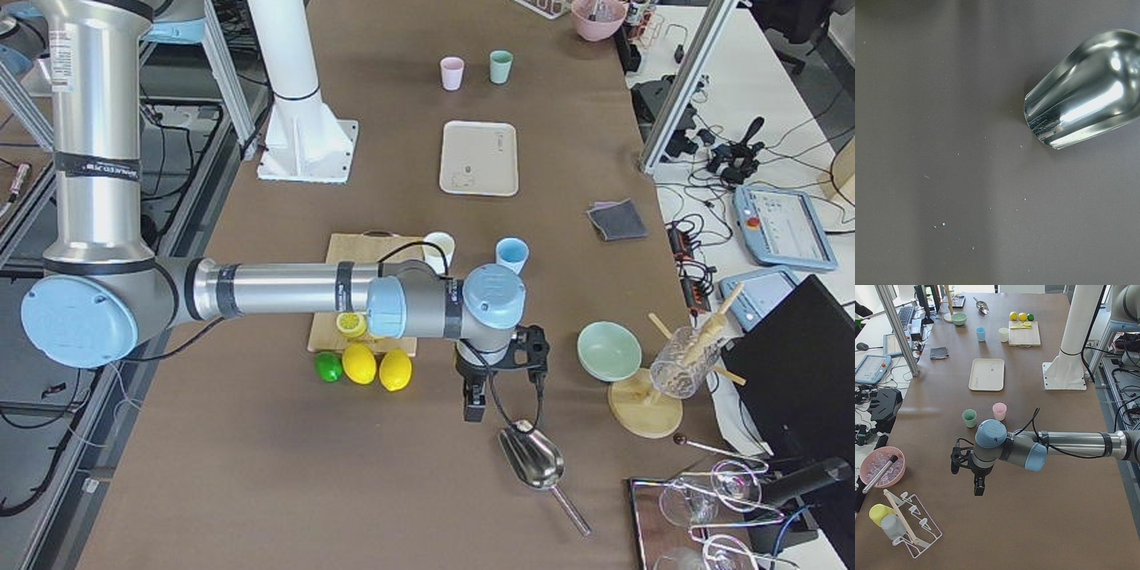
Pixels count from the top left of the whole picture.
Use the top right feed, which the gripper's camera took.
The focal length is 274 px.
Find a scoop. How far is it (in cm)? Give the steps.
Pixel: (1092, 89)
Endpoints: (1103, 33), (1135, 117)
Size in the image = √((1135 − 1103)² + (117 − 33)²) = 90 px
True size ≈ 9.4 cm
Distance from the camera = focal length × true size ÷ size in the image = 274 × 9.4 ÷ 90 = 28.6 cm
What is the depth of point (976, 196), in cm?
32.6
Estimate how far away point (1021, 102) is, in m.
0.321
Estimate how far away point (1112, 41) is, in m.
0.282
